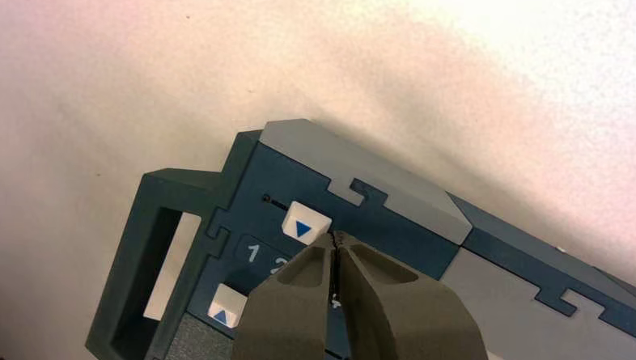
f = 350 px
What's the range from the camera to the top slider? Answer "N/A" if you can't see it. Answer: ~15.2 cm.
